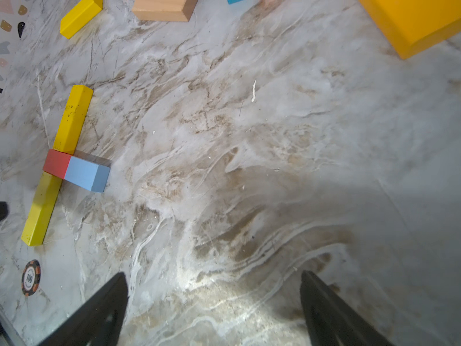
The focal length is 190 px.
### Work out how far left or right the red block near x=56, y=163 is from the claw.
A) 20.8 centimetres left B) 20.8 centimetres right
A

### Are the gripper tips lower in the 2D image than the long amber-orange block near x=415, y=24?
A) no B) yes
B

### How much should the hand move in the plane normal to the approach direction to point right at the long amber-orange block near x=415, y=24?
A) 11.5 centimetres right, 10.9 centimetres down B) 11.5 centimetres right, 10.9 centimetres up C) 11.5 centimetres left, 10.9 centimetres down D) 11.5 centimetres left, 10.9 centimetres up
B

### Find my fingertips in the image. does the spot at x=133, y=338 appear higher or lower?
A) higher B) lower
B

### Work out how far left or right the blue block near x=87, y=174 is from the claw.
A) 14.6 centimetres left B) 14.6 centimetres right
A

